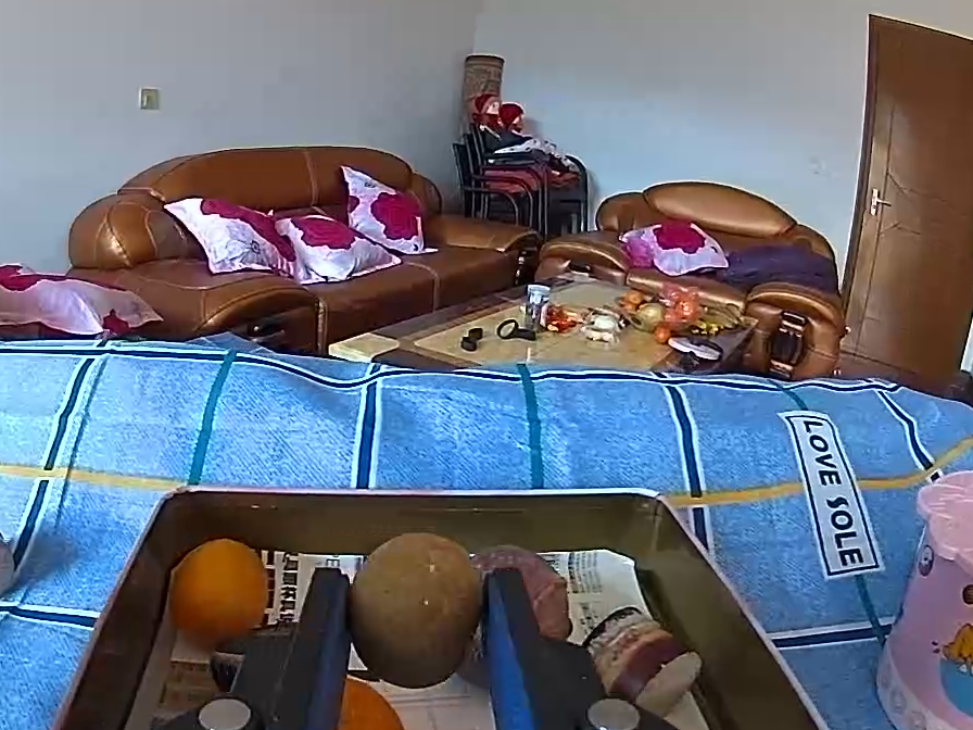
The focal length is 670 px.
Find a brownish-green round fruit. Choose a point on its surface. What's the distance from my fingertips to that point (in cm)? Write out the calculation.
Where the fingertips would meet: at (414, 598), depth ≈ 12.9 cm
Brownish-green round fruit: at (416, 586), depth ≈ 10.9 cm
Ahead = object depth - fingertip depth = 10.9 - 12.9 = -2.0 cm
Right of the fingertips ≈ 0.0 cm
Down from the fingertips ≈ -0.8 cm
Total distance = √(ahead² + right² + down²) = √((-2.0)² + 0.0² + (-0.8)²) = 2.2 cm
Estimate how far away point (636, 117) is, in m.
3.66
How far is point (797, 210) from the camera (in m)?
3.31
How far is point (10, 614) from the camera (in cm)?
23.0
